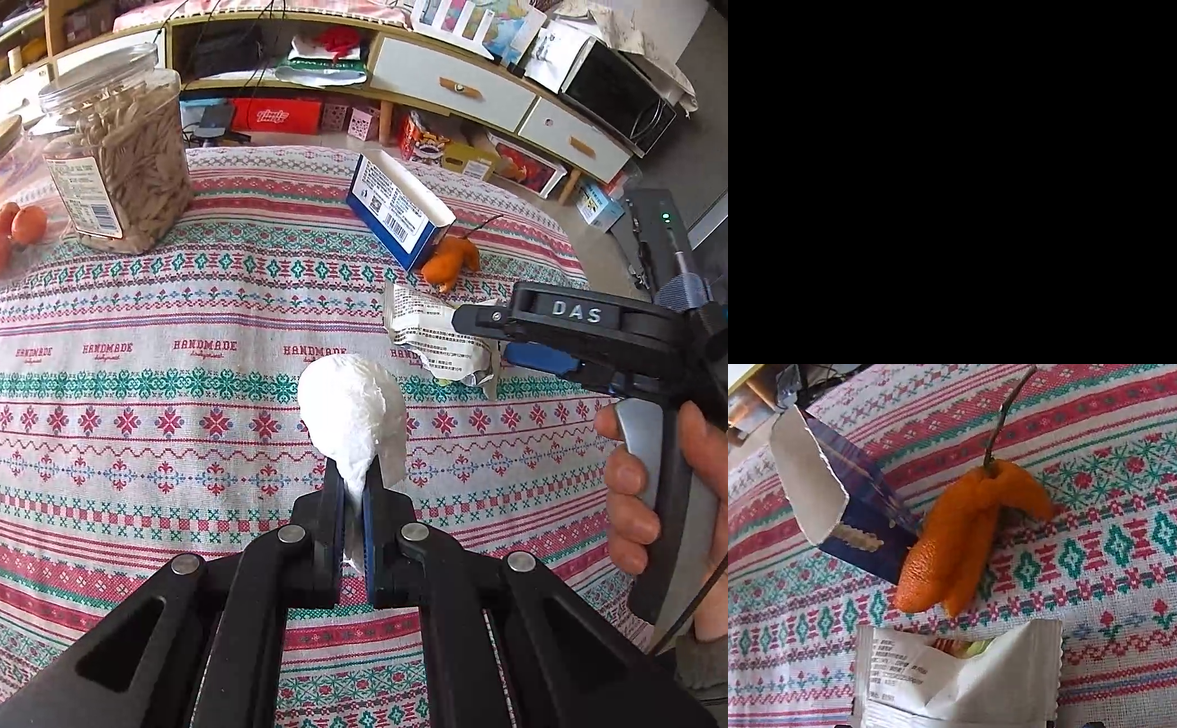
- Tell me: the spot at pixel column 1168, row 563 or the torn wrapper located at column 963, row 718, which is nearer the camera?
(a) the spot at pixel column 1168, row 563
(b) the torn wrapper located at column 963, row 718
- b
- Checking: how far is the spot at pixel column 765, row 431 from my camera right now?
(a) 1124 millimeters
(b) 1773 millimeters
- a
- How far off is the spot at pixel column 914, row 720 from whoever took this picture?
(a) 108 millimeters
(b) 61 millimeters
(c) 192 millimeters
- a
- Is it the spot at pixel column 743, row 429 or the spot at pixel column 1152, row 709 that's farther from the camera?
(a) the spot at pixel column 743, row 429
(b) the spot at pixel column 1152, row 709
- a
